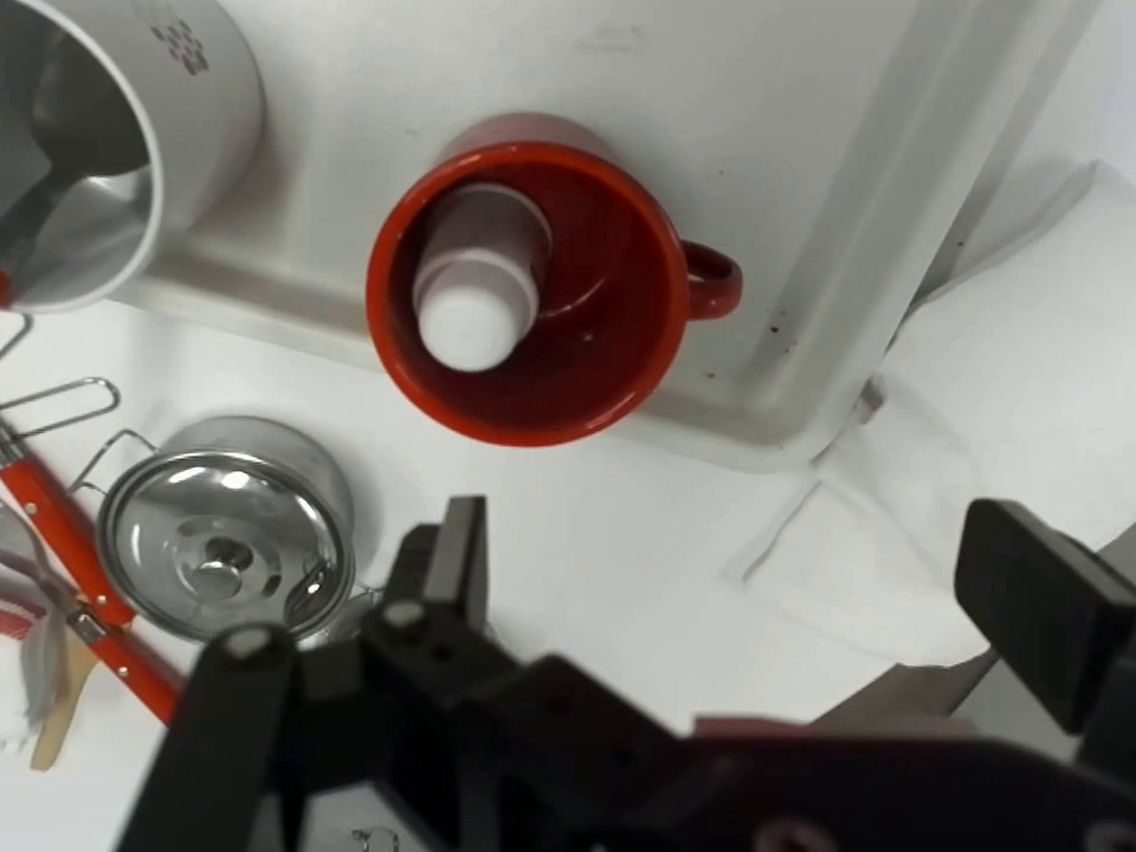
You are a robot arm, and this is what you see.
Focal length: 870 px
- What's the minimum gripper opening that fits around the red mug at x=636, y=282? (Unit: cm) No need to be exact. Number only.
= 9
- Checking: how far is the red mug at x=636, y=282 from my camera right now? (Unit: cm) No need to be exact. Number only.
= 28
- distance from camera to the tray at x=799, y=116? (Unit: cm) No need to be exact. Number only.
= 30
